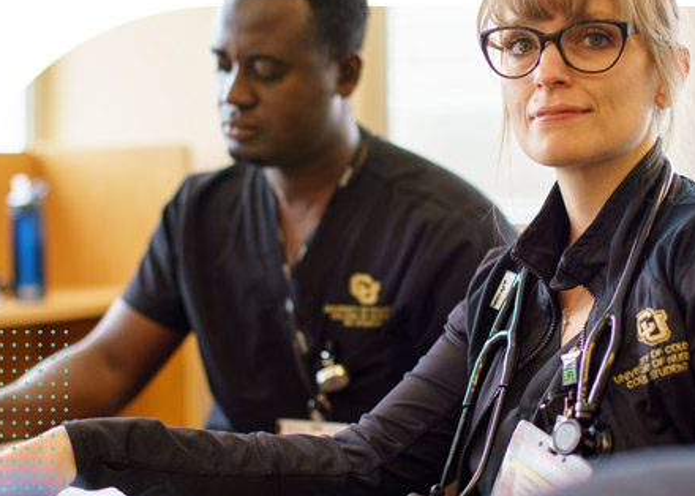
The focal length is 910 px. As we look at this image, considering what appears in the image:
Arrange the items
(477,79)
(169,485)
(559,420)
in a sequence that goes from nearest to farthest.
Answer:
1. (559,420)
2. (169,485)
3. (477,79)

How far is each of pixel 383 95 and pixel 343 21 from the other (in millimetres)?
399

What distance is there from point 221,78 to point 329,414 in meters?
0.42

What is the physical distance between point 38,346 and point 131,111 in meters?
0.65

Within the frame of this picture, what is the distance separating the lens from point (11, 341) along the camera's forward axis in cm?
108

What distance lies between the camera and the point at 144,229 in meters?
1.87

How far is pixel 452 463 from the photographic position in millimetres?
907

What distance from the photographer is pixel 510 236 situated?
1.03 m

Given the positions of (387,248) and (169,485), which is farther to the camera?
(387,248)

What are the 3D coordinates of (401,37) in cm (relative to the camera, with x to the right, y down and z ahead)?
(7, -27, 118)

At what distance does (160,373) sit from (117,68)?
50 cm

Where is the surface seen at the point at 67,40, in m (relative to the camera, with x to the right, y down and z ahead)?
(-0.30, -0.22, 0.97)

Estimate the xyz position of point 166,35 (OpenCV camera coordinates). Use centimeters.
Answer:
(-26, -31, 132)

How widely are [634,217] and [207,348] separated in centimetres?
70

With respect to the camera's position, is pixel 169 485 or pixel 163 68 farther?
pixel 163 68

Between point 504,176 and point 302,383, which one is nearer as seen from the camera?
point 504,176

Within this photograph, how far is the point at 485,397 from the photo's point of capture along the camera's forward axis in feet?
2.93

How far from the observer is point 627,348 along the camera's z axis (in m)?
0.77

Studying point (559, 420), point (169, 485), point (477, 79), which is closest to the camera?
point (559, 420)

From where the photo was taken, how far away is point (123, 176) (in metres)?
2.05

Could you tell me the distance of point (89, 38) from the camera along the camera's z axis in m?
1.01

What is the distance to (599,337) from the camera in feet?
2.58

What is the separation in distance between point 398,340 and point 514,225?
20cm
